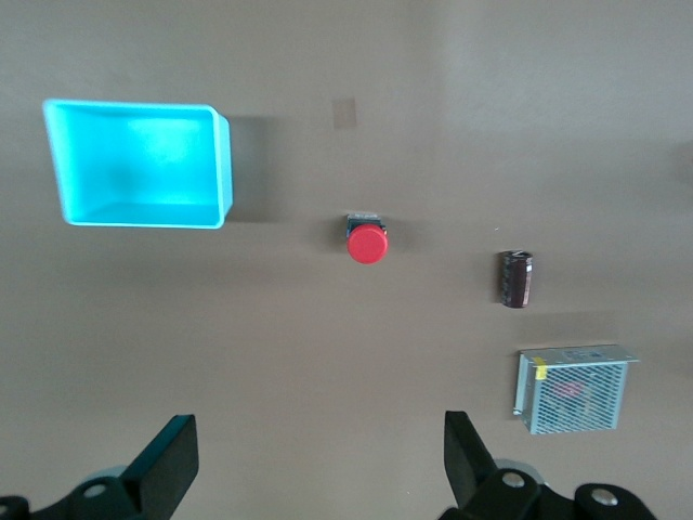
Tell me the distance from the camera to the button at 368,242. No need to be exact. 41 cm
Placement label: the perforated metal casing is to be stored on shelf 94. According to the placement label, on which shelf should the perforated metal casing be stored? Shelf 94
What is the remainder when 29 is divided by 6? Five
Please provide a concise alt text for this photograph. Several objects rest apart from one another on a plain greyish surface, with dark gripper parts visible at the lower edge.
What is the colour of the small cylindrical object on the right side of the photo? Dark brown or black
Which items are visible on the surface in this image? The surface holds a bright blue open container, a red push button, a small dark cylinder and a perforated metal casing.
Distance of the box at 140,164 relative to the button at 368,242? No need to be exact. 26 cm
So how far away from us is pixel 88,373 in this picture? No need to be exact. 53 cm
